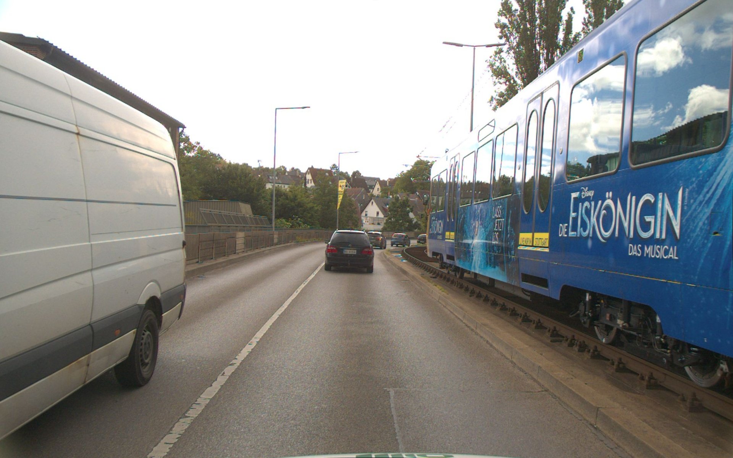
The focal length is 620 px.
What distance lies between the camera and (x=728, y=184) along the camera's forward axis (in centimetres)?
420

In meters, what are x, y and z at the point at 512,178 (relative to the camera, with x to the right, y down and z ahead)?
(2.26, -0.72, 9.94)

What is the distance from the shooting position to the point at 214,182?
70.8 metres

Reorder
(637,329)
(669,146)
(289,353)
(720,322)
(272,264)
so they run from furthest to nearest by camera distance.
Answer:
(272,264) > (289,353) > (637,329) > (669,146) > (720,322)

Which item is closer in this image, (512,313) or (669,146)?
(669,146)

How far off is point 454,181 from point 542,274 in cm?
775

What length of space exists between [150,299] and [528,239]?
17.6 ft

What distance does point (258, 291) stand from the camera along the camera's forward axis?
1473cm

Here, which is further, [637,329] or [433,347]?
[433,347]

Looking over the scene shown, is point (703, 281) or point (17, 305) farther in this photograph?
point (703, 281)

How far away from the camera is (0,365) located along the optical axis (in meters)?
3.45

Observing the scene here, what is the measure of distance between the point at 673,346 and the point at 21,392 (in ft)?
16.1

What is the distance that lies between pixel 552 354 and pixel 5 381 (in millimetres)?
5453

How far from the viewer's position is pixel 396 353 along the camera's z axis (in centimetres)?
763

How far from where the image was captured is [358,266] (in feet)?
70.5

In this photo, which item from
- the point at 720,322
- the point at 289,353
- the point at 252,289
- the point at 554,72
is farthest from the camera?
the point at 252,289

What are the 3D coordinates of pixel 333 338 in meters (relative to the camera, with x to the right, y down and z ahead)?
(-0.55, 1.51, 8.63)

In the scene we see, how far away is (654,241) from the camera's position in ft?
17.0

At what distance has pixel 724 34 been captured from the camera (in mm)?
4328

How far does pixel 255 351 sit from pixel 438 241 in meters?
11.2

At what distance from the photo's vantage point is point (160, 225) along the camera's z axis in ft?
20.4

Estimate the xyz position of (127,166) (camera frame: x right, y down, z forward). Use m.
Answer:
(-2.15, -0.49, 5.40)

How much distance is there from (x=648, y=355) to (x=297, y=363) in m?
3.76
